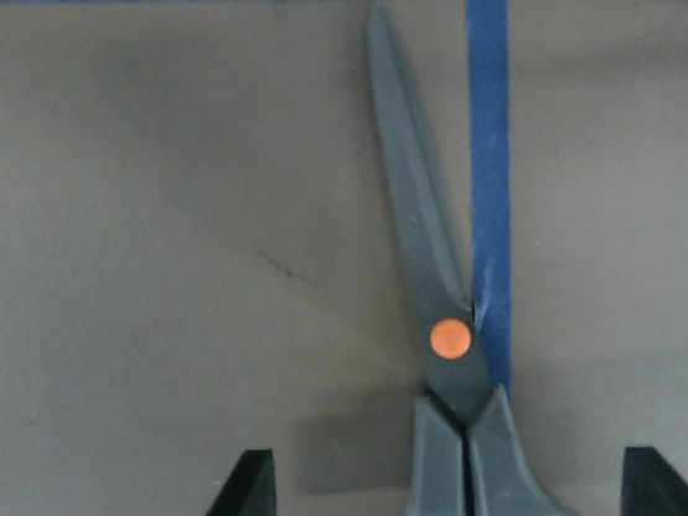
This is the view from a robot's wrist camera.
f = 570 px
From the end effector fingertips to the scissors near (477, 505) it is 15 millimetres.
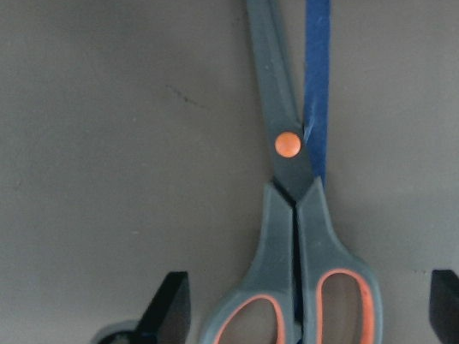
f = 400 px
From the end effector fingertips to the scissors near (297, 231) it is 32 millimetres.
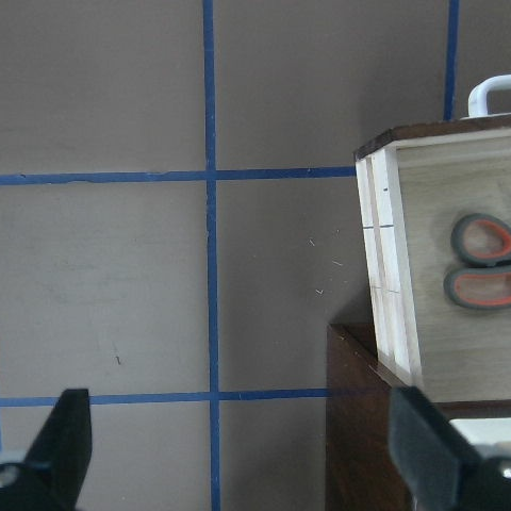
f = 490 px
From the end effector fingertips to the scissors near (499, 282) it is 331 millimetres.
